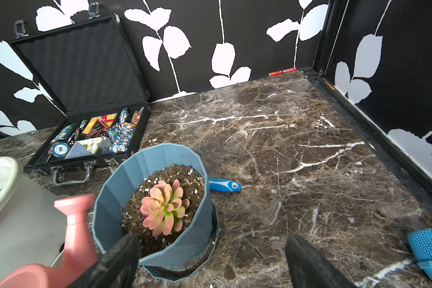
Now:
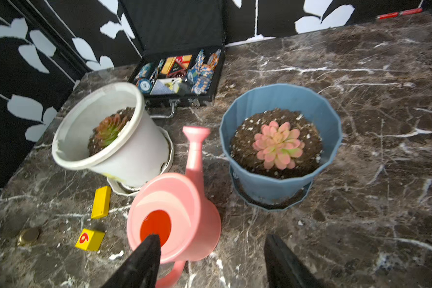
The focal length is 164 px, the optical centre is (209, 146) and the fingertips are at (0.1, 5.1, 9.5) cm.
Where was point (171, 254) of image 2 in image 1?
out of view
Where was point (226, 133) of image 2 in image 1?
[114, 201]
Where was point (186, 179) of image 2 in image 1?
[40, 271]
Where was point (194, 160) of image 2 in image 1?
[72, 237]
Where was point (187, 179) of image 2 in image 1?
[41, 271]
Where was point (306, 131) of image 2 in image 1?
[194, 186]
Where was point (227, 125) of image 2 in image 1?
[112, 191]
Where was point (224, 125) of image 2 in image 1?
[106, 192]
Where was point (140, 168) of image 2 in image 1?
[15, 261]
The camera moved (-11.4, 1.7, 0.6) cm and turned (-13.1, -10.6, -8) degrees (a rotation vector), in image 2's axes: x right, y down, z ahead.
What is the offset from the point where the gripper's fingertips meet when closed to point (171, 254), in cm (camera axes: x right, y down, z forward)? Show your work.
Same point in image 1: out of view, so can't triangulate
Depth: about 16.9 cm
Right of the camera: about -3.9 cm
Down from the camera: about 10.3 cm
From the fingertips = (right, down, depth) - fingertips = (-3.9, 10.3, 16.9) - (0.1, 5.1, 9.5) = (-4.0, 5.2, 7.4) cm
Would closing now pinch that exact spot? no
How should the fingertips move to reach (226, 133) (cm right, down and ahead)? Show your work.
Same point in image 1: (114, 201)
Lens distortion: small
Corrected for the turn = (114, 201) rotated by (13.1, 10.6, 8) degrees = (150, 149)
Shift in x = 150 - 226 = -76 px
Pixels from centre = 150 - 209 = -59 px
Depth = (focal length * move right - pixels from centre * move ahead) / shift = (164 * (-11.4) - (-59) * 0.6) / (-76) = (-1869.6 - (-35.4)) / (-76) = -1834.2 / (-76) = 24.1 cm
Right of the camera = (x - centre x) * depth / focal length = (226 - 209) * 24.1 / 164 = 2.5 cm
Down from the camera = (y - centre y) * depth / focal length = (133 - 146) * 24.1 / 164 = -1.9 cm
From the fingertips = (right, down, depth) - fingertips = (2.5, -1.9, 24.1) - (0.1, 5.1, 9.5) = (2.4, -7.0, 14.6) cm
Would closing now pinch that exact spot? no
